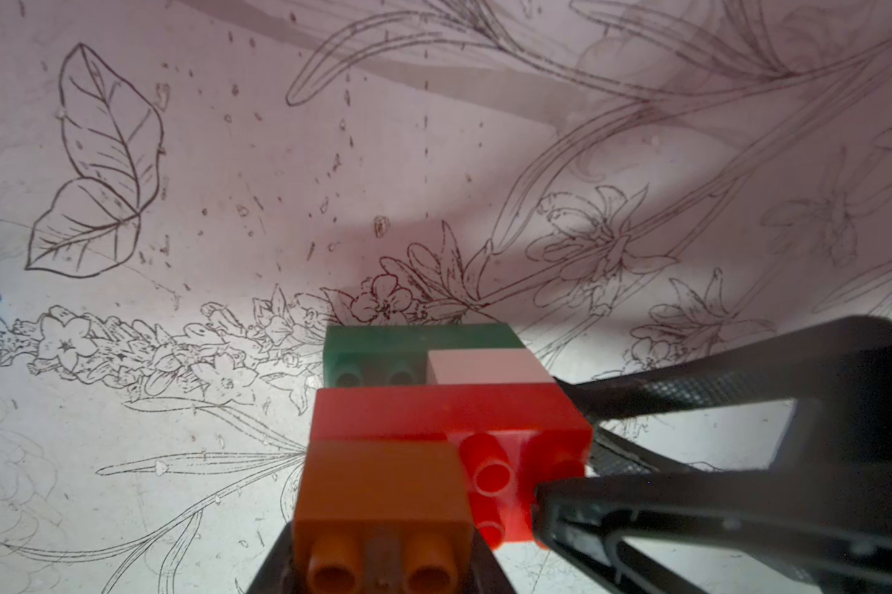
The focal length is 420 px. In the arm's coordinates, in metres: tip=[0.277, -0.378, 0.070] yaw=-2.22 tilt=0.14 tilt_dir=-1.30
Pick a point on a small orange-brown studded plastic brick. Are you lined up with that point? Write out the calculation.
Small orange-brown studded plastic brick: at (385, 521)
Where the gripper would land: (385, 548)
Error right in the picture ~ -0.001 m
Error up in the picture ~ 0.024 m
Picture right, in the arm's axes = (cos(yaw), sin(yaw)) = (cos(-2.22), sin(-2.22)) = (-0.605, -0.797)
Picture up, in the arm's axes = (-sin(yaw), cos(yaw)) = (0.797, -0.605)
Move = error right * picture right + error up * picture up = -0.001 * (-0.605, -0.797) + 0.024 * (0.797, -0.605) = (0.020, -0.014) m
New position = tip + move = (0.277, -0.378) + (0.020, -0.014) = (0.297, -0.392) m
Length of the move = sqrt(0.020**2 + (-0.014)**2) = 0.024 m
Lined up (within 0.02 m)? 0.024 >= 0.02, so no
